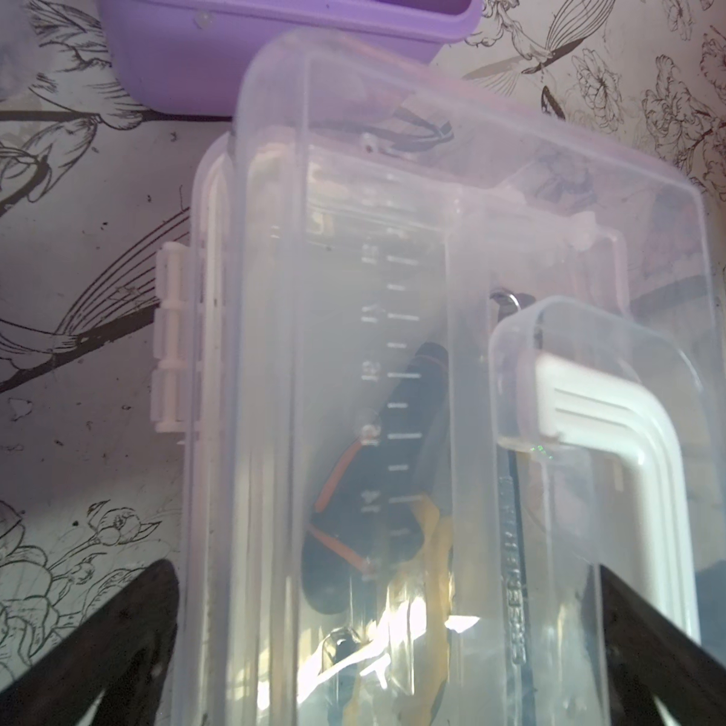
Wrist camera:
The forward offset of the purple box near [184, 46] from the gripper's fingertips along the gripper's axis is 12.0 cm.
Relative to my fingers, the purple box is on my left.
